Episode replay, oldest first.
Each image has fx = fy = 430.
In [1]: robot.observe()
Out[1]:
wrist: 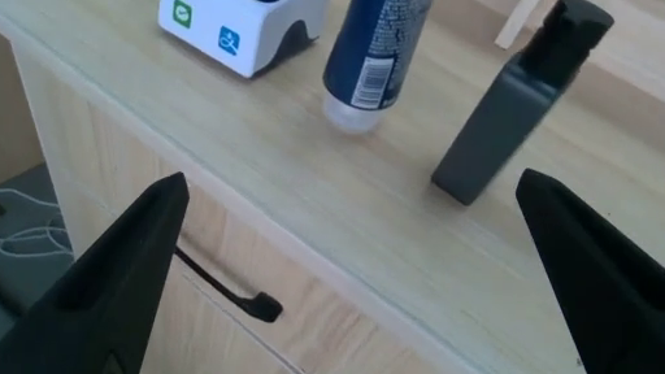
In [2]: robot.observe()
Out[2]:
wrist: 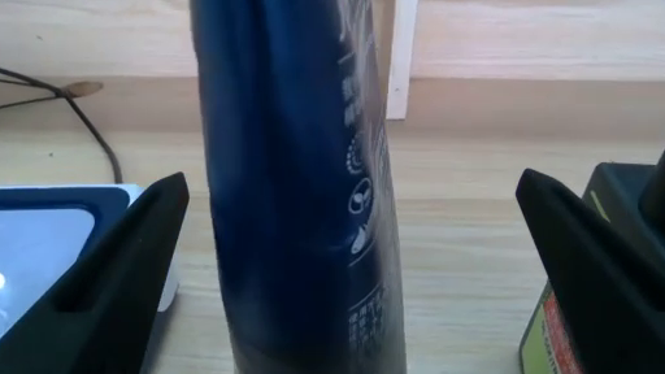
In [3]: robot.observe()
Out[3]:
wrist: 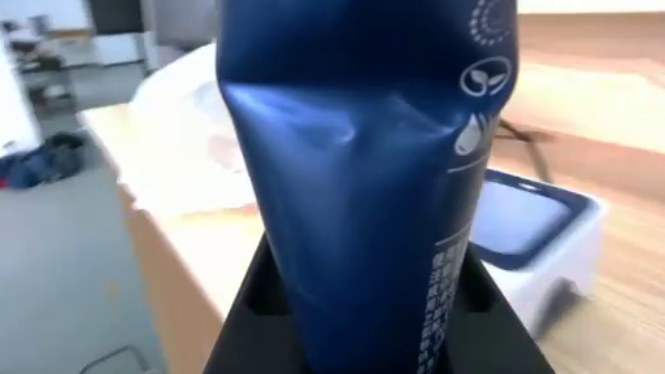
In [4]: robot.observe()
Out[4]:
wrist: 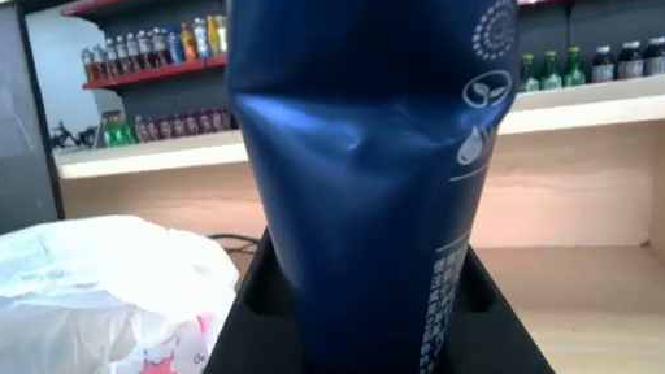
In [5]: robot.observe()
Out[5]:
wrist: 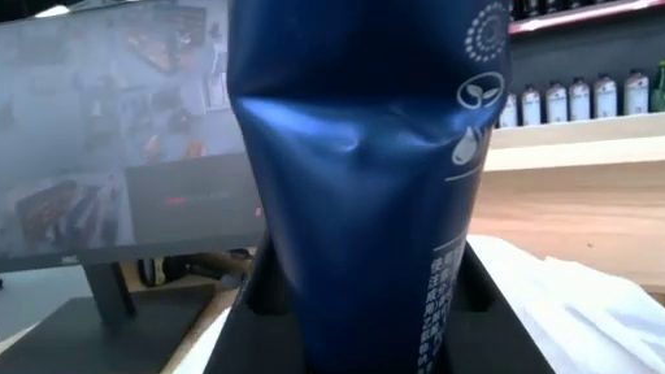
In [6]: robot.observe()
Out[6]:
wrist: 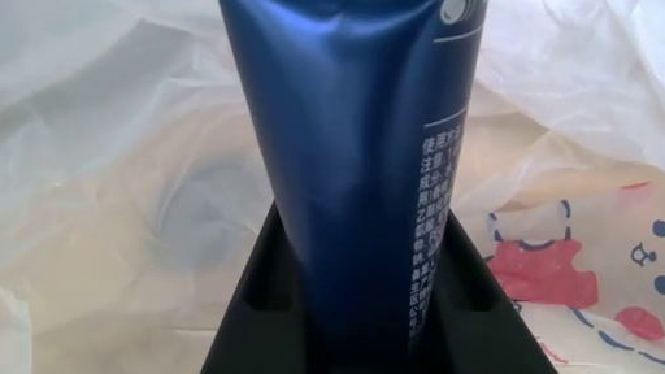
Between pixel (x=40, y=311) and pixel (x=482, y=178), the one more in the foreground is pixel (x=40, y=311).
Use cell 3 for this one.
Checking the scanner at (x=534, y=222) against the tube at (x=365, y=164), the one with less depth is the tube.
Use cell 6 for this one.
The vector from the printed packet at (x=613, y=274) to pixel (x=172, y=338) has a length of 168 millimetres.
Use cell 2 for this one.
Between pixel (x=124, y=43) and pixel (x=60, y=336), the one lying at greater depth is pixel (x=124, y=43).
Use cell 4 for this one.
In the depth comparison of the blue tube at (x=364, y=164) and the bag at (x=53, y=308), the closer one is the blue tube.
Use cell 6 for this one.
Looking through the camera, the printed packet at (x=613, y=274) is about 167 millimetres away.
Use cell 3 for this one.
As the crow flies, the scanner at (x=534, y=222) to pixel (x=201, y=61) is 437 millimetres.
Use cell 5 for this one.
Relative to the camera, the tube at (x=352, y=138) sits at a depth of 47 millimetres.
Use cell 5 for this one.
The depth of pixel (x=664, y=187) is 396 millimetres.
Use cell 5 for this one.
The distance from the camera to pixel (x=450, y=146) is 49 millimetres.
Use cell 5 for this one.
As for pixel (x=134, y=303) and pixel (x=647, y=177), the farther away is pixel (x=134, y=303).
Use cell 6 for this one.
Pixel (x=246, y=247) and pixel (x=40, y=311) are 70 millimetres apart.
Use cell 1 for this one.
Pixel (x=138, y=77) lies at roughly 313 millimetres from the camera.
